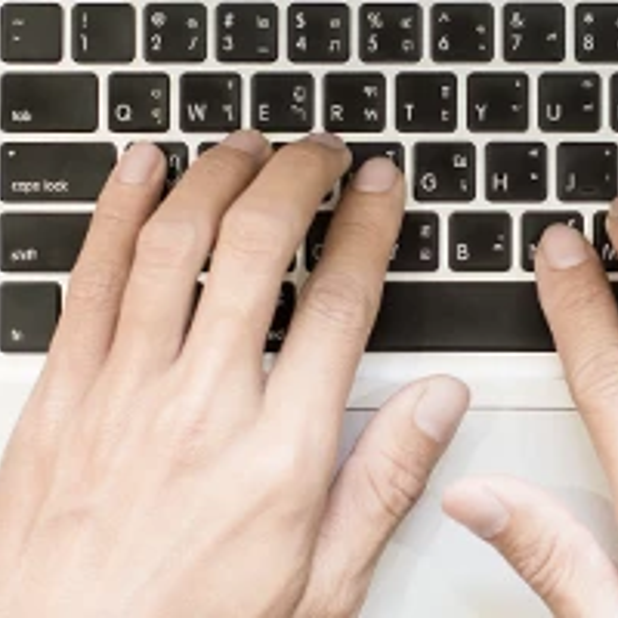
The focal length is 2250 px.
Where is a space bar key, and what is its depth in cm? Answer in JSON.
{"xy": [461, 319], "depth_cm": 60.1}
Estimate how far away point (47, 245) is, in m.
0.605
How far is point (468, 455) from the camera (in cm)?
60.4
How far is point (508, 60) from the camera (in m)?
0.605
